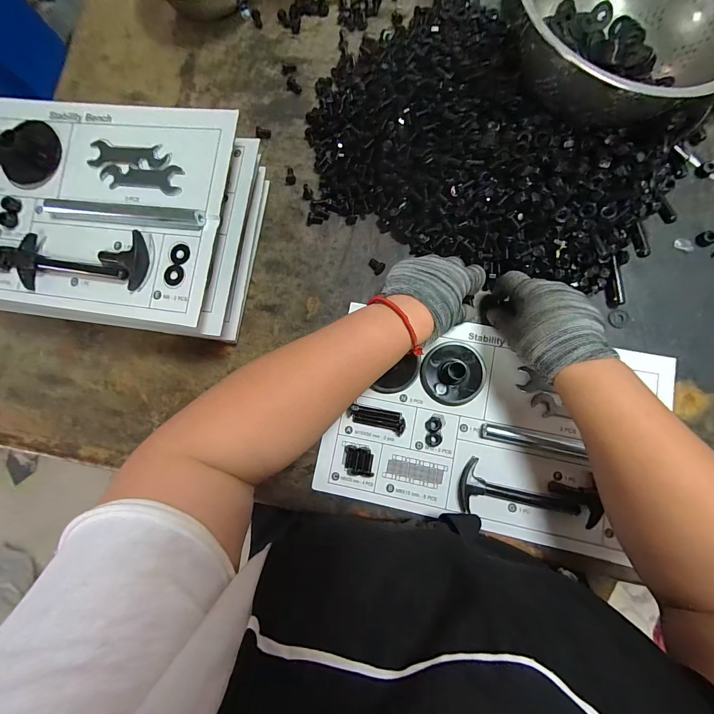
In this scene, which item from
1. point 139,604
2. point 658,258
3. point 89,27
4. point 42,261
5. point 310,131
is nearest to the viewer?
point 139,604

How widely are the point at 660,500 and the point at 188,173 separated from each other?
501 mm

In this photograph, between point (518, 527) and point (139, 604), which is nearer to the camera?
point (139, 604)

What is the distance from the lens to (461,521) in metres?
0.318

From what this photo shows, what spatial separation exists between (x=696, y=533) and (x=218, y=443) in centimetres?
33.7

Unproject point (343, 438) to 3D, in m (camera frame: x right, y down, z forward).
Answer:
(-0.016, 0.096, 0.388)

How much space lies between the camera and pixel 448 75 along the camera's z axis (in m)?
0.353

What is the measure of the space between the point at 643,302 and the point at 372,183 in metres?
0.349

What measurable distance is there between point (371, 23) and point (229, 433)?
572 mm

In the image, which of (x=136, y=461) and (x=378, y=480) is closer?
(x=136, y=461)

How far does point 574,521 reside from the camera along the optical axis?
1.144 ft

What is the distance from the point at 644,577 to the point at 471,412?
0.190 m

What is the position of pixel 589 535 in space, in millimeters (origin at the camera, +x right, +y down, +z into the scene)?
(241, 185, 343)

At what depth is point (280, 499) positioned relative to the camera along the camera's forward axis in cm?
38.5

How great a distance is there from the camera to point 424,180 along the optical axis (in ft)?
1.253

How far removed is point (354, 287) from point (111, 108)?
319mm

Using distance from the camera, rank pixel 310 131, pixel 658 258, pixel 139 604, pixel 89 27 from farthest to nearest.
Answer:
pixel 89 27 → pixel 310 131 → pixel 658 258 → pixel 139 604

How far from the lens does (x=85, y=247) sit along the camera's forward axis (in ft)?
1.103

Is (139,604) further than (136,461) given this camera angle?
No

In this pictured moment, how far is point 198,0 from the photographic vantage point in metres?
0.462

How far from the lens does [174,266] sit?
330mm

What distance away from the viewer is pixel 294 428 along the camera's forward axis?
0.882ft

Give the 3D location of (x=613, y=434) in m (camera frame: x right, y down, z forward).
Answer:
(0.204, 0.062, 0.263)
